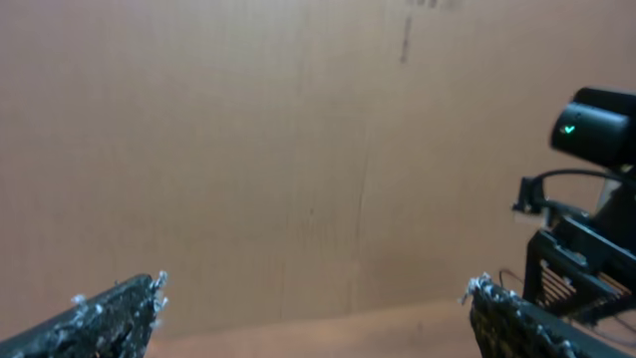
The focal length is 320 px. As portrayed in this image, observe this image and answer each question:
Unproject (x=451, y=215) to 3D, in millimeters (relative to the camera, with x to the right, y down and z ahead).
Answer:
(291, 80, 705)

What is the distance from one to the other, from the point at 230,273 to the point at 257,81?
1.124ft

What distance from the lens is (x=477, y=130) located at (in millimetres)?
671

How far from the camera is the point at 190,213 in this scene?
1.788 ft

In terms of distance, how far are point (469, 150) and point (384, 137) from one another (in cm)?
20.3

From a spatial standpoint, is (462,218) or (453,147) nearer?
(453,147)

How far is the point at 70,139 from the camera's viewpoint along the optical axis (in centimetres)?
47.2

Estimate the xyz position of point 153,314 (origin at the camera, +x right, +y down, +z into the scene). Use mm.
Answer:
(-48, 40, 94)

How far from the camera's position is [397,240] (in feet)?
2.229

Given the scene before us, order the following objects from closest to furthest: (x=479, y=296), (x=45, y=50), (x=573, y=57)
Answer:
(x=479, y=296), (x=45, y=50), (x=573, y=57)

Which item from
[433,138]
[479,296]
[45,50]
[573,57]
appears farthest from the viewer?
[573,57]

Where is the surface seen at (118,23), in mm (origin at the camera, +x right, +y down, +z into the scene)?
(-283, -220, 455)

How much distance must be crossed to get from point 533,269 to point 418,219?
0.385m

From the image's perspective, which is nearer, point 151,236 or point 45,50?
point 45,50

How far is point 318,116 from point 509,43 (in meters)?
0.423

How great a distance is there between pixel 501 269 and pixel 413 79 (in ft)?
1.734

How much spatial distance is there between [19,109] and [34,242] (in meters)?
0.201

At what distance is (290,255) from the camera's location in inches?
24.24

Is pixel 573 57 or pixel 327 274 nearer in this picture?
pixel 327 274

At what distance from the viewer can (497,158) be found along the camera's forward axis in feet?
2.308

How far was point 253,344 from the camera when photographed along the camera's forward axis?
576 millimetres

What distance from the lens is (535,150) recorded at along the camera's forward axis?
2.393ft

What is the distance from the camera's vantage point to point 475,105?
654mm
